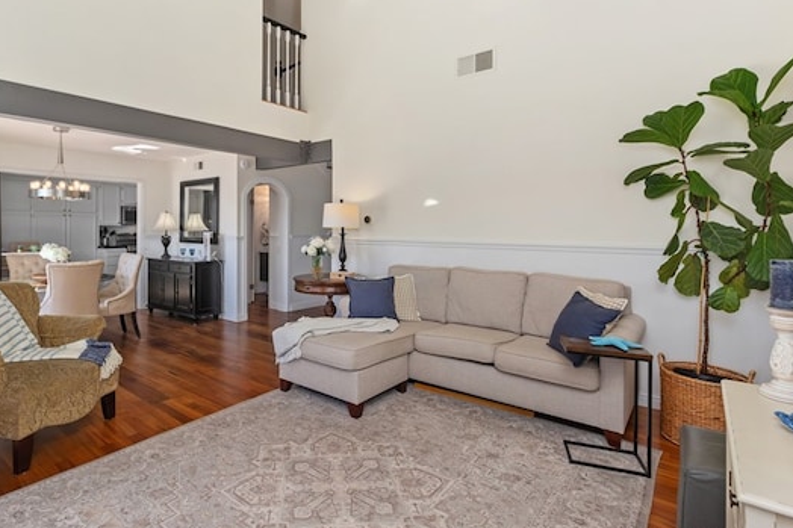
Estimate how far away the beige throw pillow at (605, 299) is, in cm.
287.7
